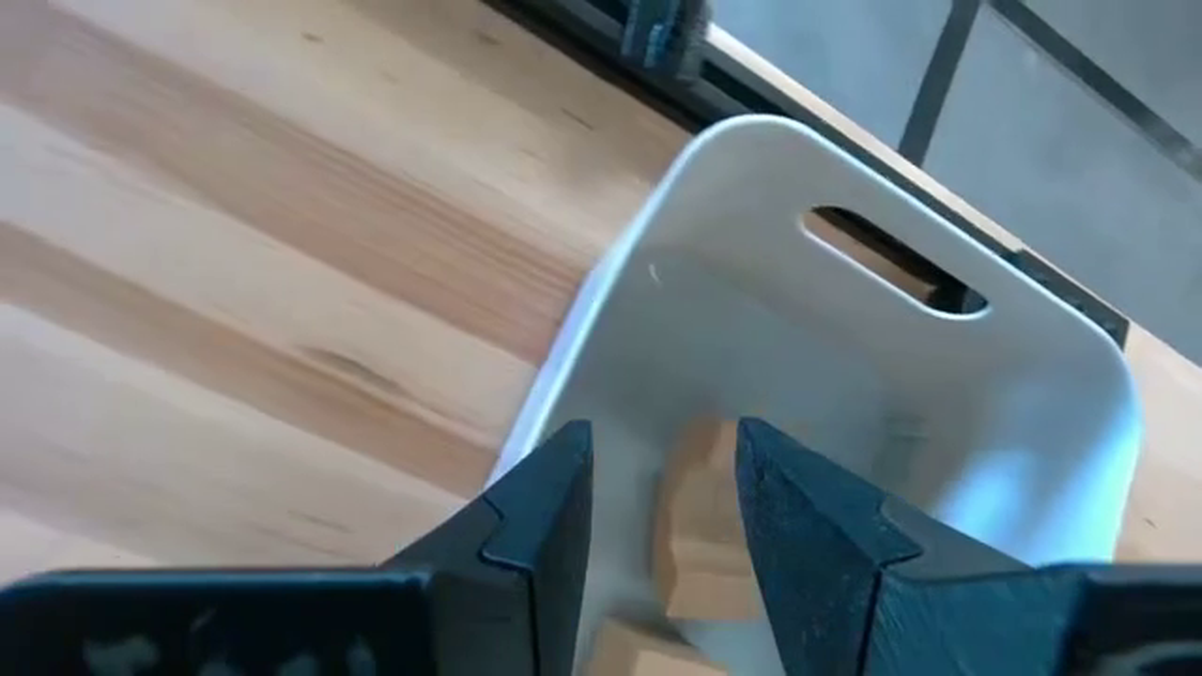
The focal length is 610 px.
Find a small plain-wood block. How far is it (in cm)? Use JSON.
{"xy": [703, 571], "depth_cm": 16.7}
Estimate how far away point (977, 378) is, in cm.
18.9
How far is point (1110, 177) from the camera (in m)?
1.63
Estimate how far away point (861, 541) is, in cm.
6.4
